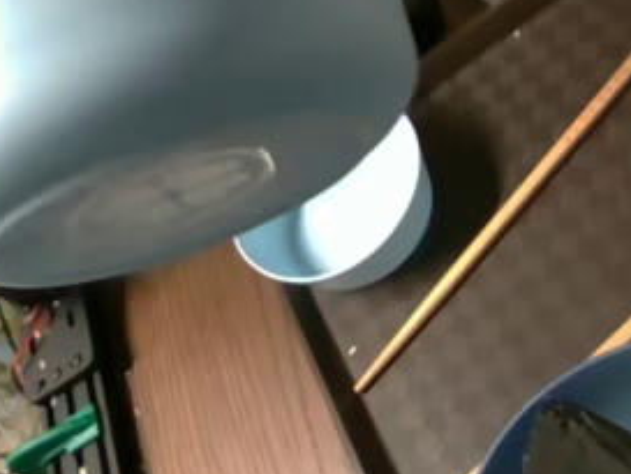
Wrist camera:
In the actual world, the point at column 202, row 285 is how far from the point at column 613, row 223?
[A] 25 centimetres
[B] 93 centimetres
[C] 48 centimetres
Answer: A
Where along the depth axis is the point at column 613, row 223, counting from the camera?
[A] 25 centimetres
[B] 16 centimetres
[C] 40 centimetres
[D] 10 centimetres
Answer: C
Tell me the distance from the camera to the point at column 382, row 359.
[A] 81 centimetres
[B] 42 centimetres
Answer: B
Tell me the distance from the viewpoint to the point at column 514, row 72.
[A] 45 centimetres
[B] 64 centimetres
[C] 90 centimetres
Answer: A
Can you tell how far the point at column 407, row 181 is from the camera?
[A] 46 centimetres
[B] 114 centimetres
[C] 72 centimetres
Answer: A
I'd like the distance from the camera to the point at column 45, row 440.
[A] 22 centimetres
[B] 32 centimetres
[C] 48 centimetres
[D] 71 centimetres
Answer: C
